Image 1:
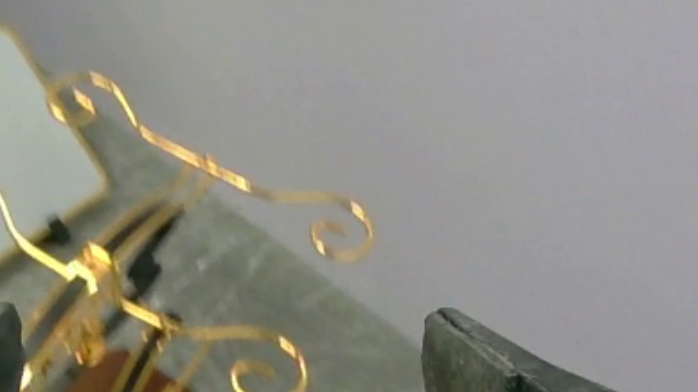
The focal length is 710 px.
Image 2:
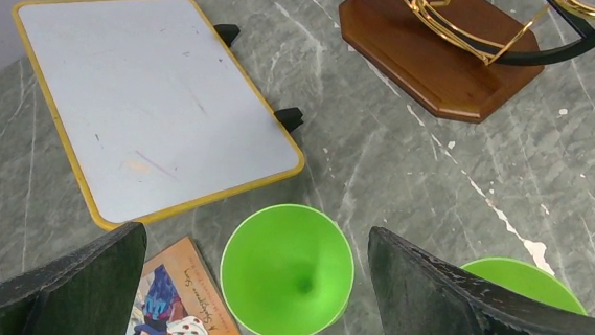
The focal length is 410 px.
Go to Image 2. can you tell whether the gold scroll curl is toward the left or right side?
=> Right
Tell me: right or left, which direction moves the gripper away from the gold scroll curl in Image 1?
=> Right
